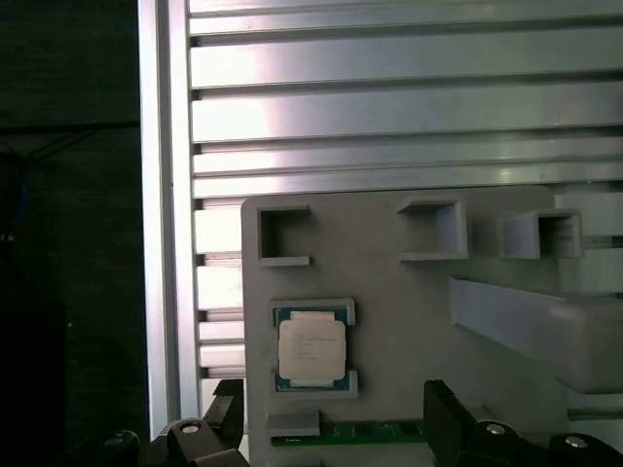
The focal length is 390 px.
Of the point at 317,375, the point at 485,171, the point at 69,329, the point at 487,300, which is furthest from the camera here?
the point at 69,329

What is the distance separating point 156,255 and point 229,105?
120 mm

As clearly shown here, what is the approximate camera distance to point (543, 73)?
0.28 m

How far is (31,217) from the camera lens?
3.729ft

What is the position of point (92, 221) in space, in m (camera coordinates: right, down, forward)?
(-0.640, -0.048, 1.133)

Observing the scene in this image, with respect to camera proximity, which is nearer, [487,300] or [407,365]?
[487,300]

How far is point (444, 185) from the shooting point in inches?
10.77

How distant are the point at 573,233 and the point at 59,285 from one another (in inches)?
50.14

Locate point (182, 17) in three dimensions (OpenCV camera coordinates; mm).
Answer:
(-93, -161, 281)

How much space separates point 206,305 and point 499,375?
0.21 m

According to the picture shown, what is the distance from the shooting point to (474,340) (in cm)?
26.4

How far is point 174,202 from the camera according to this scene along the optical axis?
277 mm

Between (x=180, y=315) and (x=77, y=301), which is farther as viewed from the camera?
(x=77, y=301)

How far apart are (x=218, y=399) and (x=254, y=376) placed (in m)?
0.14

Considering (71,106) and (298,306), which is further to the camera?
(71,106)

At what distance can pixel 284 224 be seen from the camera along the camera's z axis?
27.0cm

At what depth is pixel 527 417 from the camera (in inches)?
10.28

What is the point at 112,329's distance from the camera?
111.3cm

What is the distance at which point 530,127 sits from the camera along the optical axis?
27.3 centimetres

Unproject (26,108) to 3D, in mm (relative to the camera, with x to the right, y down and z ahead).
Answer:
(-855, -390, 1154)

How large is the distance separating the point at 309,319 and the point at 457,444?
15.1cm

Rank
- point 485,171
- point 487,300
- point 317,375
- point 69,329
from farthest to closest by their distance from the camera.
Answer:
point 69,329 > point 485,171 > point 317,375 > point 487,300

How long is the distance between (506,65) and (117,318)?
1.15m
